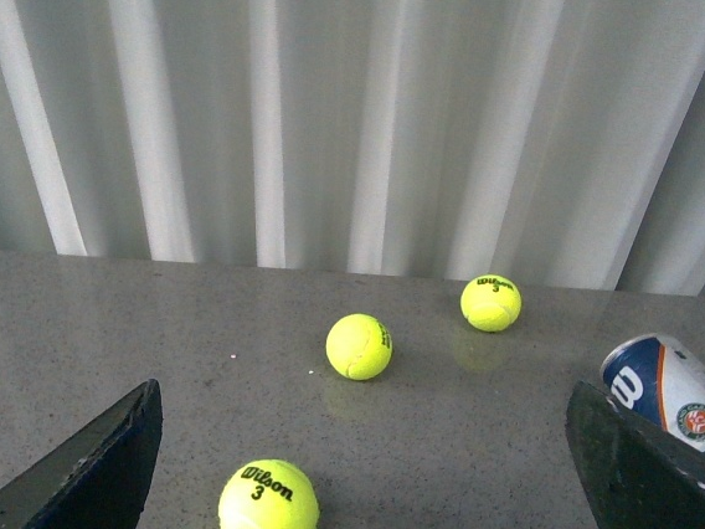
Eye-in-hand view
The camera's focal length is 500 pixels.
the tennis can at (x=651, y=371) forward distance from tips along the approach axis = 23.7 centimeters.
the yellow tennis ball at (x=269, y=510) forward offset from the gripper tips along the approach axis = 13.3 centimeters.
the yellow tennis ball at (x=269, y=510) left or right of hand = Left.
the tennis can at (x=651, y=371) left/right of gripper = Right.
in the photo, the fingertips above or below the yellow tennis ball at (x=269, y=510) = Above.
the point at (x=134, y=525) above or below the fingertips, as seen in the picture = Below.
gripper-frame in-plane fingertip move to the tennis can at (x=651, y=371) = 26.4 centimeters to the right and 18.2 centimeters down.
